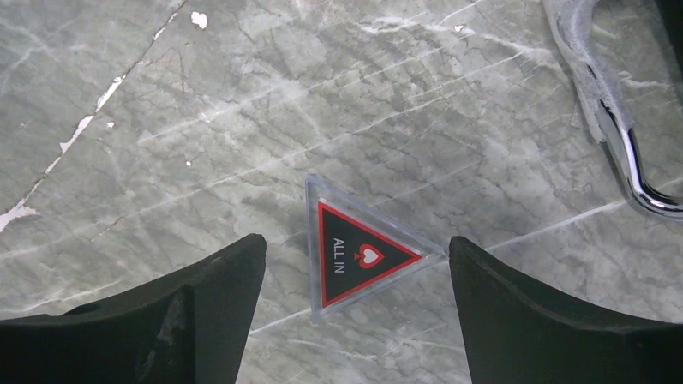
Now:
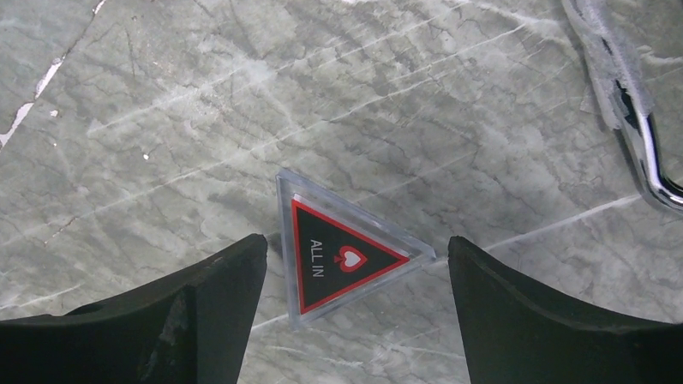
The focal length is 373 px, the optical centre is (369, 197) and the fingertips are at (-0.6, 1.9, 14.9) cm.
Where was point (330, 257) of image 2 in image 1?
[351, 254]
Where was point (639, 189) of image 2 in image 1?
[624, 195]
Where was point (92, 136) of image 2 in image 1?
[142, 145]
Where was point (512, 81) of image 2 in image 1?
[512, 100]
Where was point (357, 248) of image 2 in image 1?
[375, 246]
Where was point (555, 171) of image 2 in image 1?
[550, 178]
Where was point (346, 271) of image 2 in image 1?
[365, 267]
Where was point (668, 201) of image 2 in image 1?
[647, 204]
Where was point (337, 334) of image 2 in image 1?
[353, 328]
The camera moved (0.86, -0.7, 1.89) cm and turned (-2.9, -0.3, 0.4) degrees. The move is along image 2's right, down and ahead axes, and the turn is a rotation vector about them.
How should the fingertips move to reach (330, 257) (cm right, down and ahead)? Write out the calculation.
Match in image 1: (351, 254)
Lens distortion: small
Without the rotation = (351, 254) rotated by (2.9, 0.3, -0.4) degrees = (353, 235)
Shift in x = 353 − 330 = 23 px
Pixels from centre = 353 − 369 = -16 px
Depth = (focal length × move right − pixels from centre × move ahead) ÷ shift = (373 × 0.86 − (-16) × 1.89) ÷ 23 = (320.78 − (-30.24)) ÷ 23 = 351.02 ÷ 23 = 15.3 cm
Right of the camera = (x − centre x) × depth ÷ focal length = (330 − 369) × 15.3 ÷ 373 = -1.6 cm
Down from the camera = (y − centre y) × depth ÷ focal length = (257 − 197) × 15.3 ÷ 373 = 2.5 cm
From the fingertips = (right, down, depth) − fingertips = (-1.6, 2.5, 15.3) − (-0.6, 1.9, 14.9) = (-1.0, 0.6, 0.4) cm
Between the fingers? yes
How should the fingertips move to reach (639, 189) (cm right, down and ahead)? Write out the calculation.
Match in image 1: (624, 195)
Lens distortion: small
Without the rotation = (624, 195) rotated by (2.9, 0.3, -0.4) degrees = (627, 174)
Shift in y = 174 − 189 = -15 px
Pixels from centre = 174 − 197 = -23 px
Depth = (focal length × move down − pixels from centre × move ahead) ÷ shift = (373 × (-0.7) − (-23) × 1.89) ÷ (-15) = (-261.1 − (-43.47)) ÷ (-15) = -217.63 ÷ (-15) = 14.5 cm
Right of the camera ≈ 10.7 cm
Down from the camera ≈ -0.4 cm
From the fingertips = (right, down, depth) − fingertips = (10.7, -0.4, 14.5) − (-0.6, 1.9, 14.9) = (11.3, -2.3, -0.4) cm
Between the fingers? no
